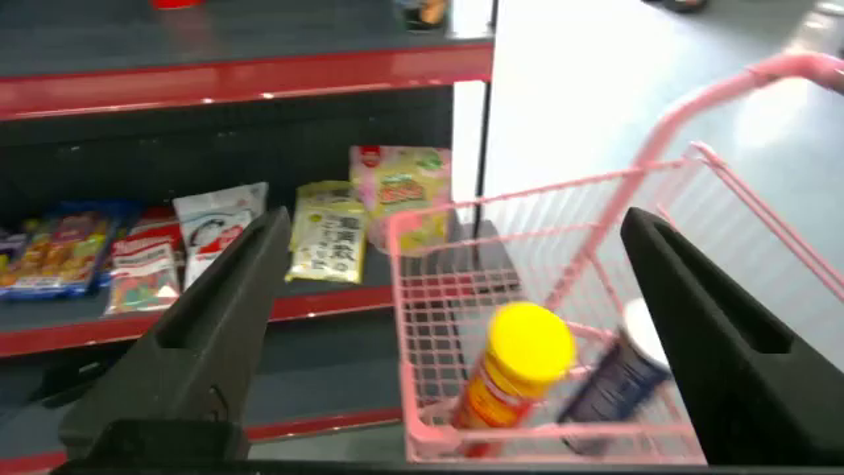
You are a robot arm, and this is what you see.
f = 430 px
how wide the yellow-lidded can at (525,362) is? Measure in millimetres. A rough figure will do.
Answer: 59
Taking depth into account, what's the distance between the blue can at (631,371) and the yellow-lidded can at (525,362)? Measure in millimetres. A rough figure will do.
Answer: 110
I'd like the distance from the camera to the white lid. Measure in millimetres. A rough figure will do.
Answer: 351
